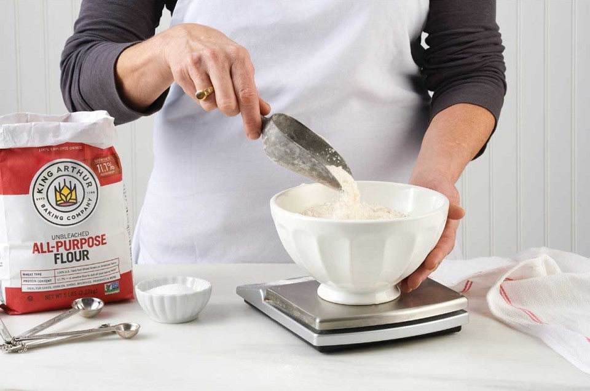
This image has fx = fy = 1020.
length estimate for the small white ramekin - 7.3 cm
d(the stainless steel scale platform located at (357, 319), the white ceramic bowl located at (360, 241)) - 7.6 cm
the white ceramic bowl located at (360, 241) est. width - 15.0 cm
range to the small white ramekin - 100.4 cm
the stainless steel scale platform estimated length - 22.4 cm
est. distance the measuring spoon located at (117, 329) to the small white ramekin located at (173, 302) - 6.0 cm
